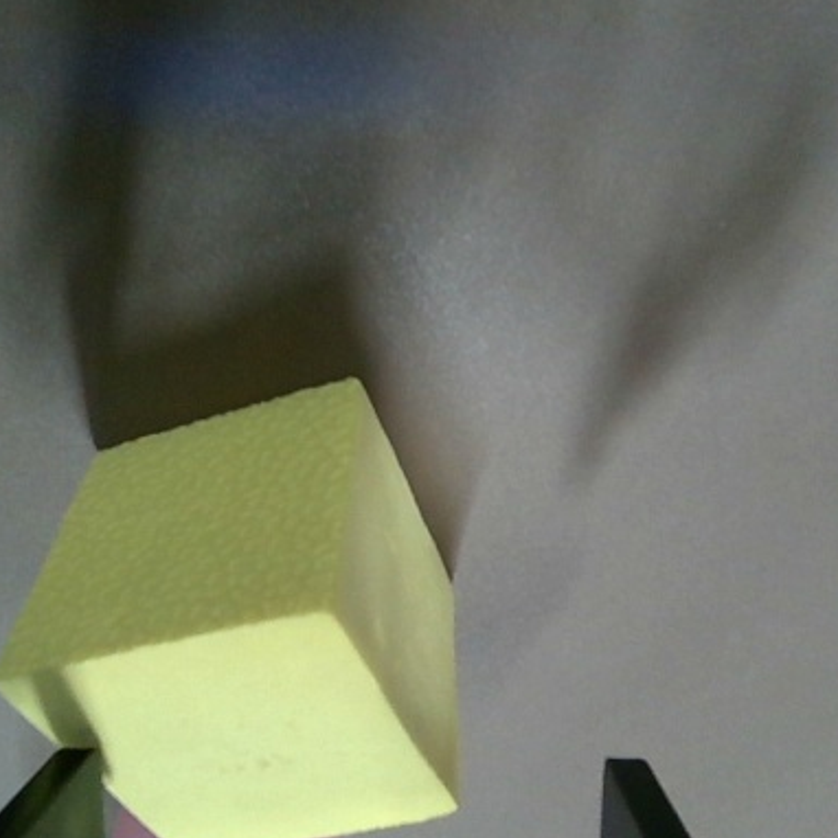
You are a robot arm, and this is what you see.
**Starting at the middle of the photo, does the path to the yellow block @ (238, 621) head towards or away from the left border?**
Towards

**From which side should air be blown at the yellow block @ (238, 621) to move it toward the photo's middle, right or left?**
Left

